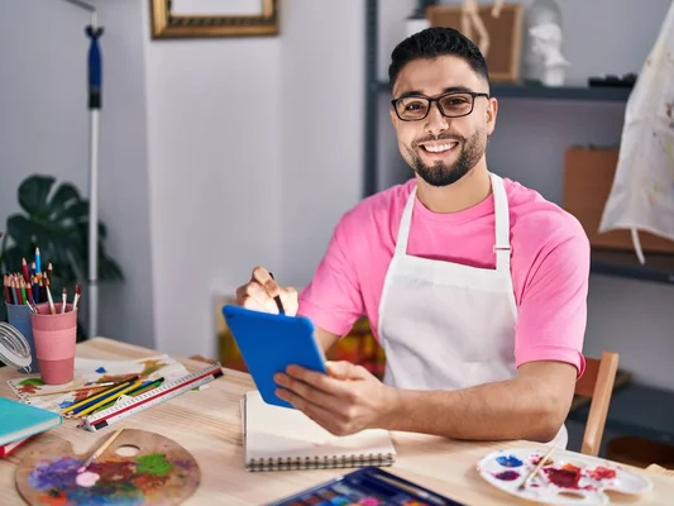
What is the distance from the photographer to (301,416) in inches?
64.1

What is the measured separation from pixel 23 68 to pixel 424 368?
2045 mm

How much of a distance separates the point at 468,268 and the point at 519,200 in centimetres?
16

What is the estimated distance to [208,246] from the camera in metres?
3.40

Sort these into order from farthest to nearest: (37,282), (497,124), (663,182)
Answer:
(497,124), (663,182), (37,282)

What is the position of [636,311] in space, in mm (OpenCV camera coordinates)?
(864, 170, 3022)

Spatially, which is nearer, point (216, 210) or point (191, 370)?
point (191, 370)

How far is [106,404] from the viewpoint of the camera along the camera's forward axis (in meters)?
1.70

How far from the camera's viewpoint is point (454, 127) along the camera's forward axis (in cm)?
188

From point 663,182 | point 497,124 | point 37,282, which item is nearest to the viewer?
point 37,282

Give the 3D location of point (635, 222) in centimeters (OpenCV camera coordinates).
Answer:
(75, -8, 263)

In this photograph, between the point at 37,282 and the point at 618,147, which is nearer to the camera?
the point at 37,282

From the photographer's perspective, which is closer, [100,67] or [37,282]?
[37,282]

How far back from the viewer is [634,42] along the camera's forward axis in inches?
114

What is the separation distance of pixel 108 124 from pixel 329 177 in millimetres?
745

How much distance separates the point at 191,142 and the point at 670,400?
1612mm

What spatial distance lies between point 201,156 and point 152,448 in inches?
73.9

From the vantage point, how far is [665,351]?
9.79 feet

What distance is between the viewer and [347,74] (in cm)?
338

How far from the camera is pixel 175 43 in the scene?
3.16 metres

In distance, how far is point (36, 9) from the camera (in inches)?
131

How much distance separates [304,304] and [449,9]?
1398 mm

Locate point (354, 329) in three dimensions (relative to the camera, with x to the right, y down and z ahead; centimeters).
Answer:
(5, 23, 316)
